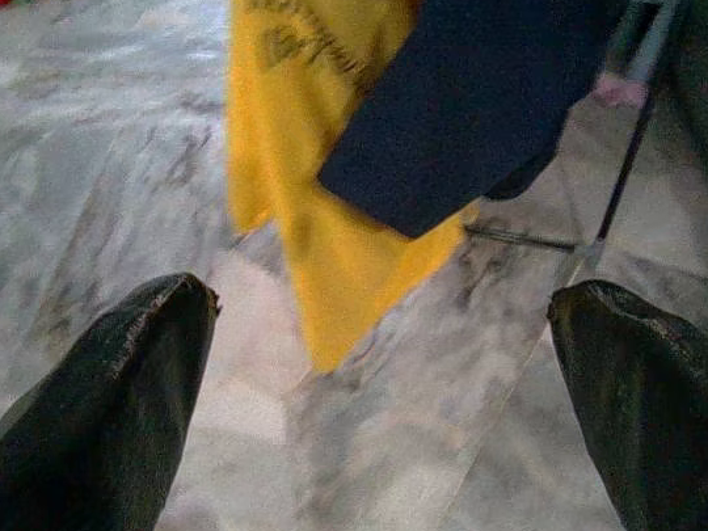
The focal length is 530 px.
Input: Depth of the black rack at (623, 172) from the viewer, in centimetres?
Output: Approx. 92.5 cm.
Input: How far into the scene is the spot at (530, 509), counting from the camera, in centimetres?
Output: Approx. 71.2 cm.
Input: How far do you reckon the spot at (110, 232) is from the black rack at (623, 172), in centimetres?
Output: Approx. 94.7 cm.
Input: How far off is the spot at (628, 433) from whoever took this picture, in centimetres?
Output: Approx. 7.7 cm.
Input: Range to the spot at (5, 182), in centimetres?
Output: Approx. 107.9 cm.
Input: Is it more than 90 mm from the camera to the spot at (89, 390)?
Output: Nope.
